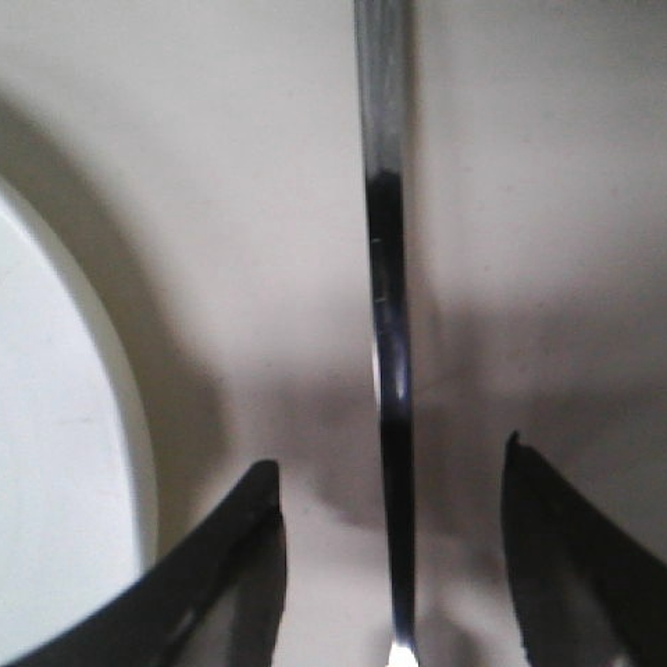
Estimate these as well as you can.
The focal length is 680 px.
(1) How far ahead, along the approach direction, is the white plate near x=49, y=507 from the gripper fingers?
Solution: 1.1 inches.
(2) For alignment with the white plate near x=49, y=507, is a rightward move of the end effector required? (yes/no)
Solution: No.
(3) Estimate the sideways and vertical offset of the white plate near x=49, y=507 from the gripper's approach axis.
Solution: 3.0 inches to the left, 0.9 inches down.
